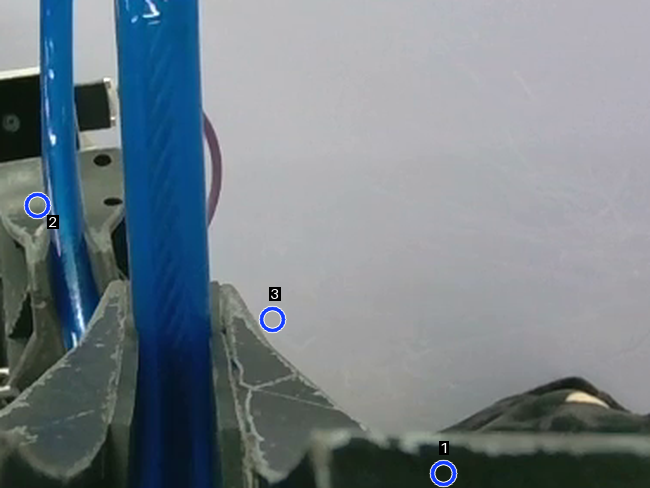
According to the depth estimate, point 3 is 806 mm from the camera.
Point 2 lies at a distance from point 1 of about 277 mm.
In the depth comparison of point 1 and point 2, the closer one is point 1.
